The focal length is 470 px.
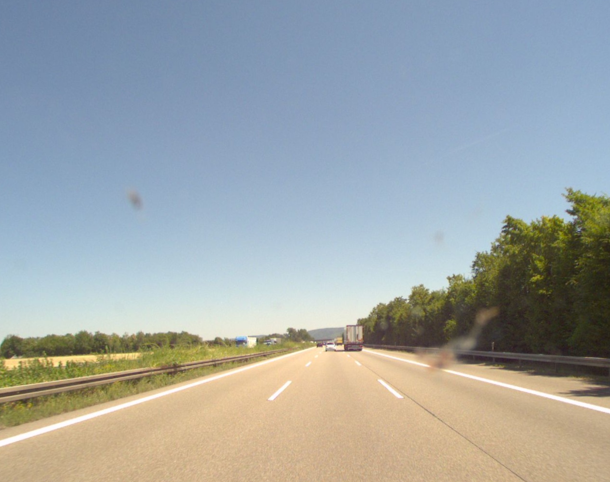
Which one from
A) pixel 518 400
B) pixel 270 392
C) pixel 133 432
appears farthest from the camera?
pixel 270 392

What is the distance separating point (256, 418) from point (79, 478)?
14.5 ft

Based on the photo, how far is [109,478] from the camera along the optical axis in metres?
5.03

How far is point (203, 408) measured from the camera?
10.8 m

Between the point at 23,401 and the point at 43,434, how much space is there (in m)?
3.00

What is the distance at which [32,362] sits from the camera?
507 inches

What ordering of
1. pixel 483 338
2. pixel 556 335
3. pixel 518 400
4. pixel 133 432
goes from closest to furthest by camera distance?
pixel 133 432, pixel 518 400, pixel 556 335, pixel 483 338

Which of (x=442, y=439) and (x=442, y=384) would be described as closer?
(x=442, y=439)

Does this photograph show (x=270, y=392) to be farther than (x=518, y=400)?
Yes

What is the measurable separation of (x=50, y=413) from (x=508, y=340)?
87.2 ft

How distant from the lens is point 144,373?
1678cm

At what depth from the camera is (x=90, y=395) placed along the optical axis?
1209 centimetres

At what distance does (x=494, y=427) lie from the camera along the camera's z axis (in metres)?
7.48

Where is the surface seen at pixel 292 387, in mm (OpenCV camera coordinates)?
(-433, 4949, 15525)

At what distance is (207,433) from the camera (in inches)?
296

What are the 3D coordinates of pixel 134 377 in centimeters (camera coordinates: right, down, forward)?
(-593, 468, 1594)

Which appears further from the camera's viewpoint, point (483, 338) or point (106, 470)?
point (483, 338)

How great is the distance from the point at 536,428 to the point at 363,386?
27.8 ft

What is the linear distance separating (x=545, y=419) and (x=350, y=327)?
6335cm

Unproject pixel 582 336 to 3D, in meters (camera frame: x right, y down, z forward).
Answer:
(11.85, 4.00, 19.19)

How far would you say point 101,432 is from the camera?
7.96m

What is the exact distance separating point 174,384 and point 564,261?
1881 cm

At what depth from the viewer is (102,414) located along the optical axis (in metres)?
10.1
